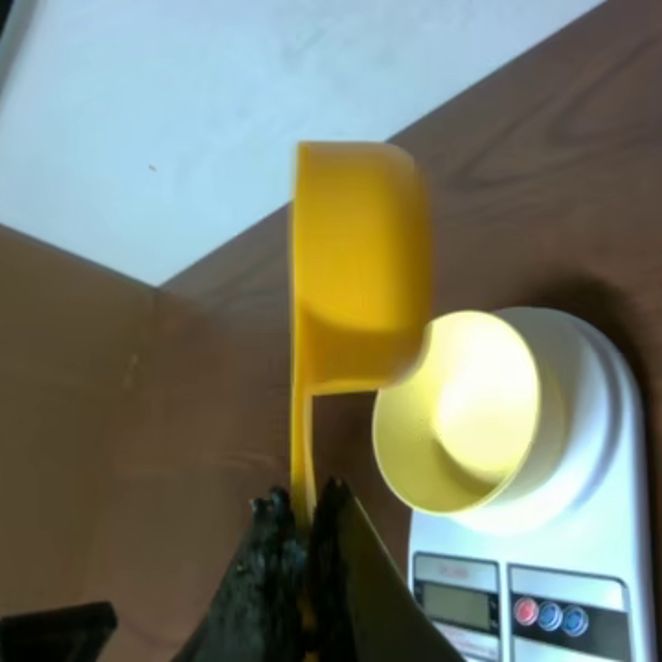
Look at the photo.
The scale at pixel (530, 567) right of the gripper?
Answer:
yep
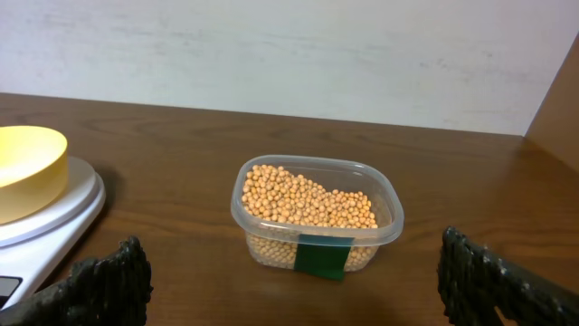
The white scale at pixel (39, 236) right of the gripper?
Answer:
nope
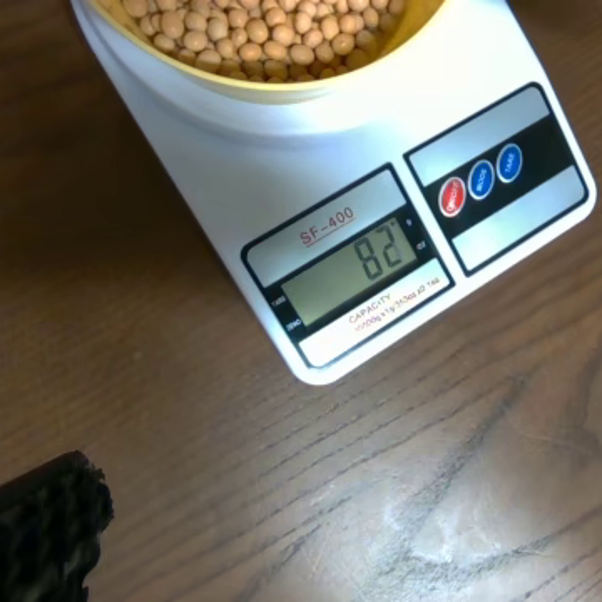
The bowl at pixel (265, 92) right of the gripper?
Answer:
nope
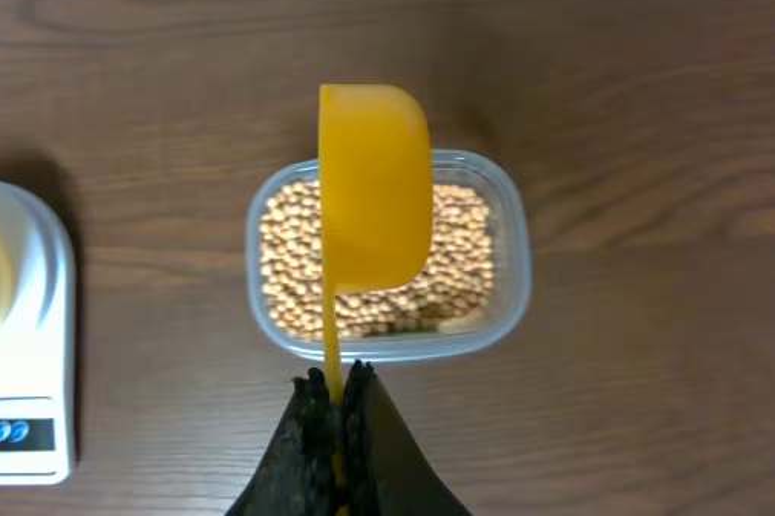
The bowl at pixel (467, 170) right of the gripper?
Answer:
yep
